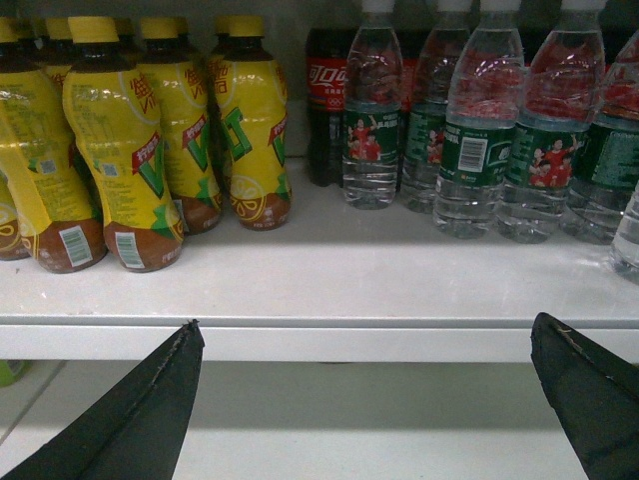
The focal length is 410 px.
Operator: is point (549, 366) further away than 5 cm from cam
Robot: yes
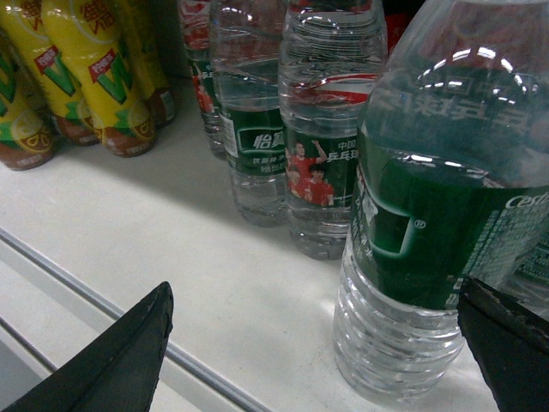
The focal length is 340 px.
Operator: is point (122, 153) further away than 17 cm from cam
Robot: yes
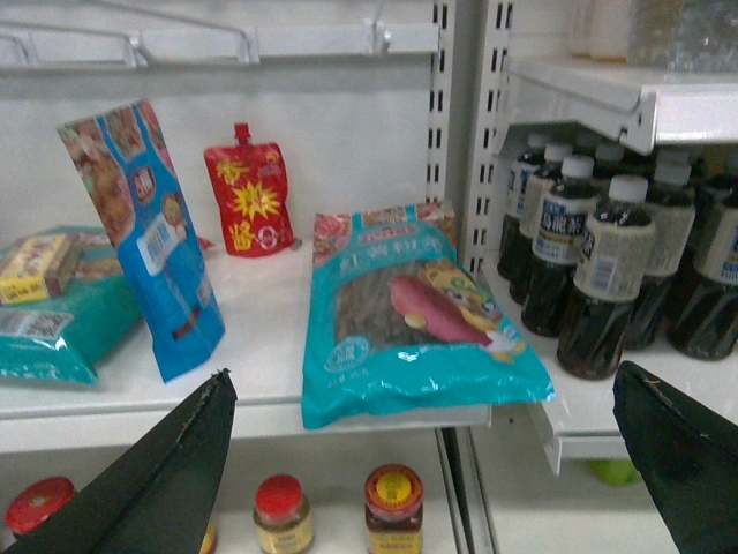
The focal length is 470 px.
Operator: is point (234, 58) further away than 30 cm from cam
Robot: yes
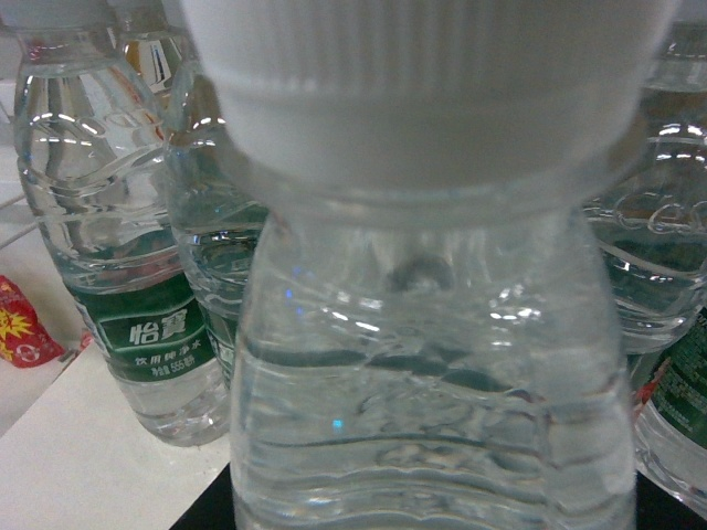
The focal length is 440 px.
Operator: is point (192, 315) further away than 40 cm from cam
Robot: no
